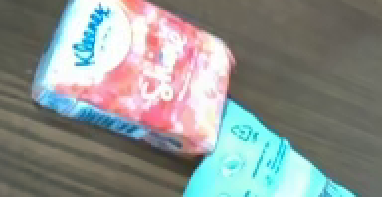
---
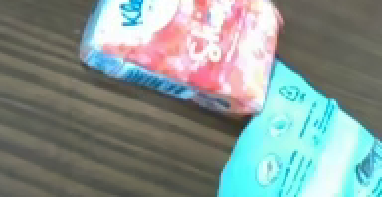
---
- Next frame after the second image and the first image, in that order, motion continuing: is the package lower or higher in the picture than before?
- lower
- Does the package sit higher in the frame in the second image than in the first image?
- yes
